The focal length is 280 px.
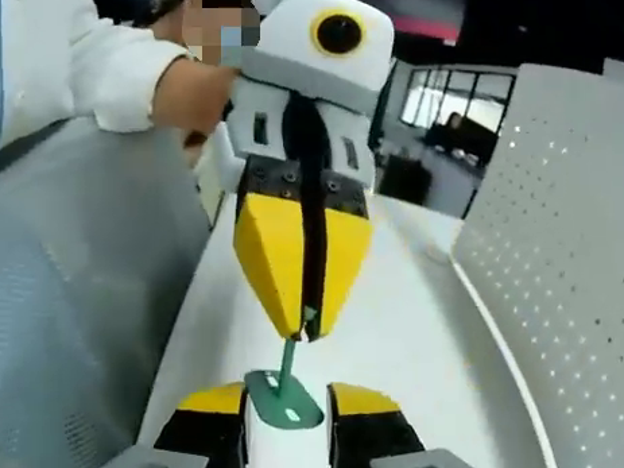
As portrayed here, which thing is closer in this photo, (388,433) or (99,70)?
(388,433)

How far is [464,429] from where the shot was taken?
0.187 m

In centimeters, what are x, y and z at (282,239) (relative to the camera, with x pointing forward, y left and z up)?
(9.1, 0.9, -0.2)

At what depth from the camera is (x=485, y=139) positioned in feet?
7.290

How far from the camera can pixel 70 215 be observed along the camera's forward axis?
14.9 centimetres

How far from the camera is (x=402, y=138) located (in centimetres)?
448.4

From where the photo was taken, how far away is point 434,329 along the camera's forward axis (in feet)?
0.982

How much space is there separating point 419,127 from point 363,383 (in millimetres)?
4949

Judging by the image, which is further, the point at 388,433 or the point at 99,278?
the point at 99,278

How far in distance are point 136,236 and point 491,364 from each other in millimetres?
402

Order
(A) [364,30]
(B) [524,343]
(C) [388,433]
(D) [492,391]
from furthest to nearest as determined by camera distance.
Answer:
(B) [524,343] → (D) [492,391] → (A) [364,30] → (C) [388,433]

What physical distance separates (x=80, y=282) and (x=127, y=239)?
65 millimetres

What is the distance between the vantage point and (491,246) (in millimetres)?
366

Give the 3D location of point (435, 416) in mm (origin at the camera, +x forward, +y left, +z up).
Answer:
(198, -114, -157)

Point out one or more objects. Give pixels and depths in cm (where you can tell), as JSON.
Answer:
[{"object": "hook assembly", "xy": [286, 393], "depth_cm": 9.7}, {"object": "mounting plate", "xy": [620, 309]}]

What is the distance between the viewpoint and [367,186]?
5.01 inches

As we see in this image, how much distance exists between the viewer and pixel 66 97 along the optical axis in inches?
6.26

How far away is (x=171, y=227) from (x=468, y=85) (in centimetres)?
531.6
